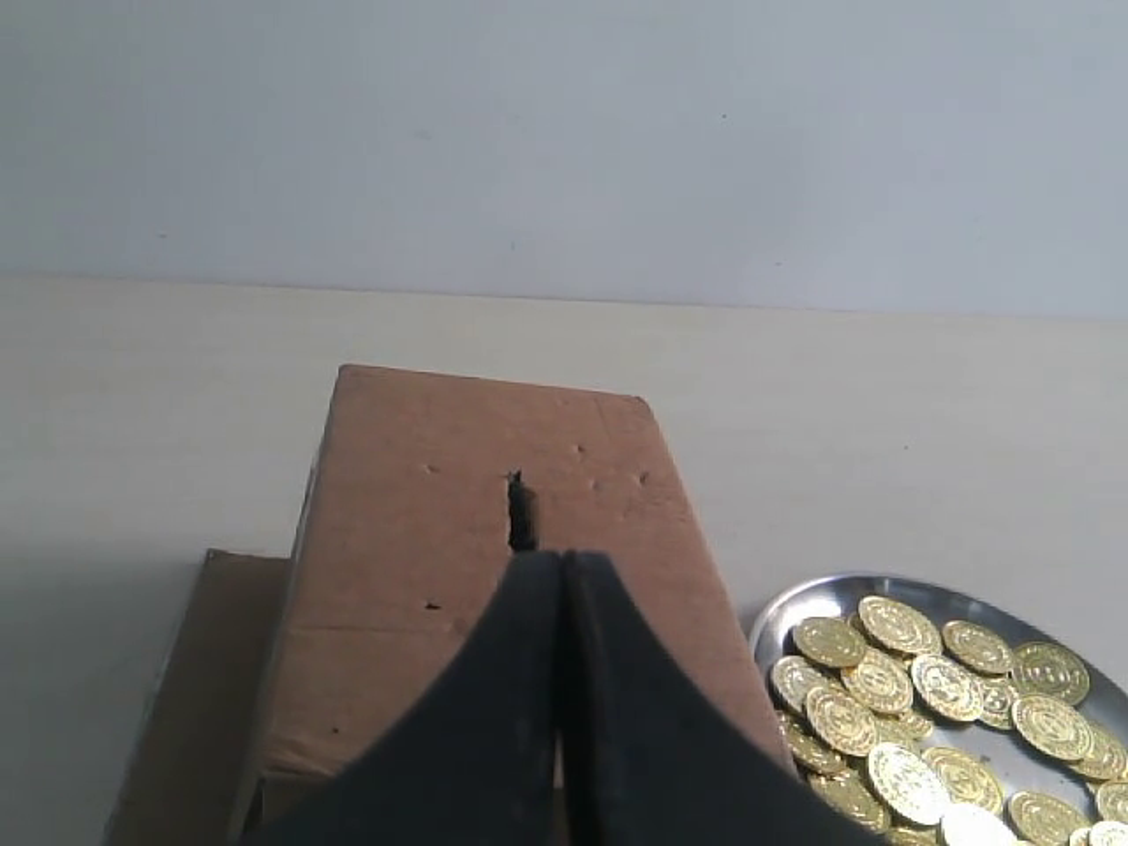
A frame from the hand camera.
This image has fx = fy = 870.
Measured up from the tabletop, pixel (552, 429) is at 106 mm.
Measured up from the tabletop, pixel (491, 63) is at 177 mm.
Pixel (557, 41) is 198 mm above the tabletop.
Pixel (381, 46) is 178 mm above the tabletop.
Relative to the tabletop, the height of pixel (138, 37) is 163 mm.
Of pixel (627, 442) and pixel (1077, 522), pixel (1077, 522) is lower.
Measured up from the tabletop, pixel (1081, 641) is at 0 mm.
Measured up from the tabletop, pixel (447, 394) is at 107 mm.
